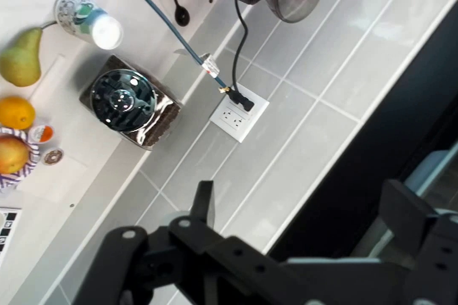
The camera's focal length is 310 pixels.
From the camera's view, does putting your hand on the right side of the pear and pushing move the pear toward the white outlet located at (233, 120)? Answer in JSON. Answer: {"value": "no"}
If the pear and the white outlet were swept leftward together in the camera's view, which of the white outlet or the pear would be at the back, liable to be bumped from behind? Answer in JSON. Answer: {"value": "the white outlet"}
